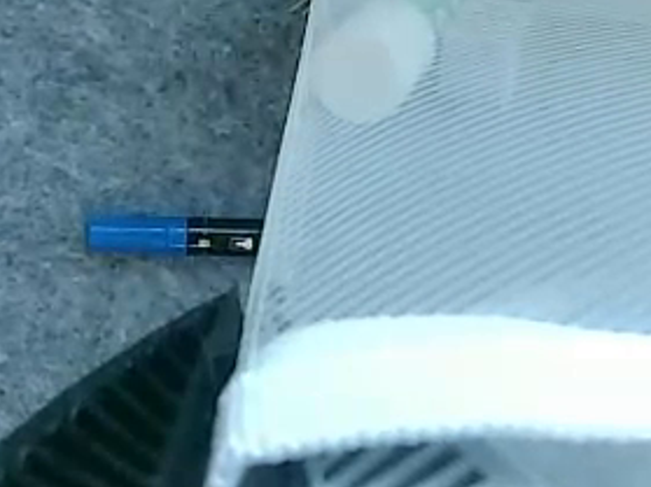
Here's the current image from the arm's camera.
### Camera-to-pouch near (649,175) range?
24.5cm, roughly.

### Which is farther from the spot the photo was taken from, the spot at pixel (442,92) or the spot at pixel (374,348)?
That's the spot at pixel (442,92).

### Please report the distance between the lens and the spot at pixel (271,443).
It's about 10.7cm away.

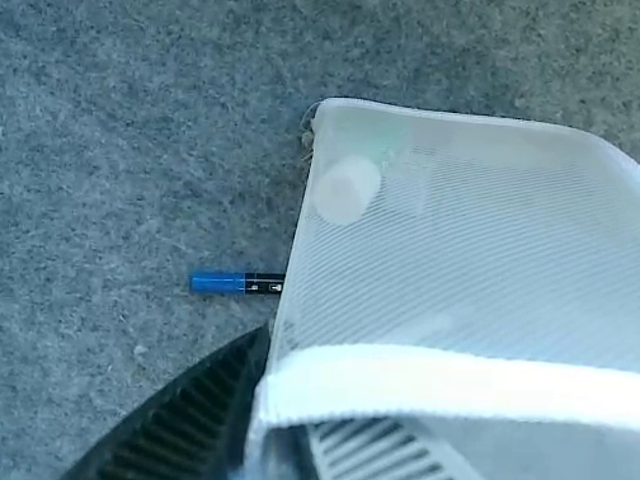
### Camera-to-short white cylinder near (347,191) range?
25.6cm, roughly.

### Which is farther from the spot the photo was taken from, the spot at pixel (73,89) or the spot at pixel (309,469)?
That's the spot at pixel (73,89).

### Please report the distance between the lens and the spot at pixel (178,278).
It's about 26.1cm away.

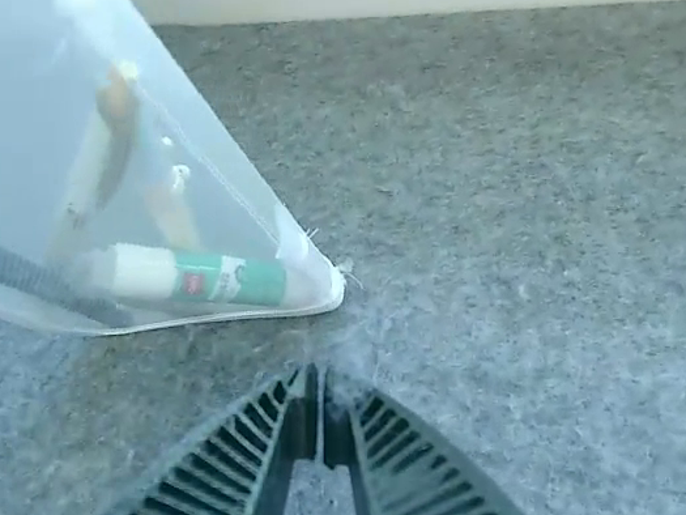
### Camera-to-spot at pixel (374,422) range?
11.1cm, roughly.

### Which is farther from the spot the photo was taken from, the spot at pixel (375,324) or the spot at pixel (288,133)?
That's the spot at pixel (288,133).

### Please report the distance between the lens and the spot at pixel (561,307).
It's about 24.6cm away.

